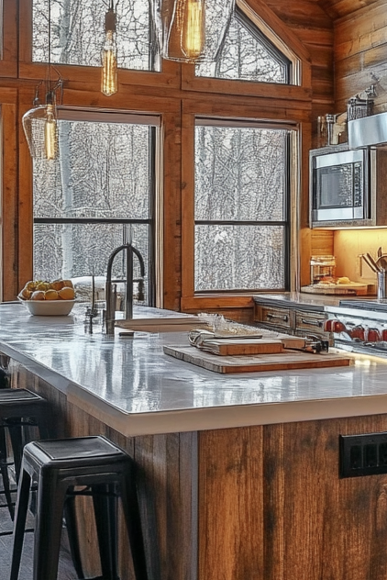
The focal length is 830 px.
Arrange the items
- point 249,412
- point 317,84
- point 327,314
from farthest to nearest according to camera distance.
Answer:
1. point 317,84
2. point 327,314
3. point 249,412

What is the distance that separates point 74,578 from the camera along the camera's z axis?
3.18 m

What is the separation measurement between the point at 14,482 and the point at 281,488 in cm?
274

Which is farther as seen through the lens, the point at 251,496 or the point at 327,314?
the point at 327,314

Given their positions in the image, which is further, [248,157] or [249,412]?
[248,157]

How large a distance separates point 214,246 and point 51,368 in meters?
3.79

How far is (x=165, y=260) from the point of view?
5.90 metres

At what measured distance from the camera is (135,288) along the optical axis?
5916 millimetres

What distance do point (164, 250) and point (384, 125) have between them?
1746mm

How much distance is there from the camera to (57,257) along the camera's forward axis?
560cm

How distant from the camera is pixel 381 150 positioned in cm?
551

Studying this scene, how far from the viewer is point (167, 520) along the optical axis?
92.8 inches

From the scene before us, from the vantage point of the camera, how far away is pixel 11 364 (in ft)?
14.2

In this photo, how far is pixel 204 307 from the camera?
6.03m

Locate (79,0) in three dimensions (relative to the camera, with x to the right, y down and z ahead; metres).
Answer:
(-0.79, -2.01, 5.65)

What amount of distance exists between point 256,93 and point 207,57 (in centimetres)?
373

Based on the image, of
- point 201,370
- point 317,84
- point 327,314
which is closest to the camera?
point 201,370

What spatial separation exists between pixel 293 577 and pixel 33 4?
14.7ft

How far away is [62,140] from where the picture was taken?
5609 mm

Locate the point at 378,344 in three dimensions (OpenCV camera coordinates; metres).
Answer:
(1.07, 0.31, 4.89)

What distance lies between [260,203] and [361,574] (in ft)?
14.4

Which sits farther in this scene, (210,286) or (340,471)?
(210,286)

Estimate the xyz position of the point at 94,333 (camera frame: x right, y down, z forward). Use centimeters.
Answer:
(-41, 18, 340)
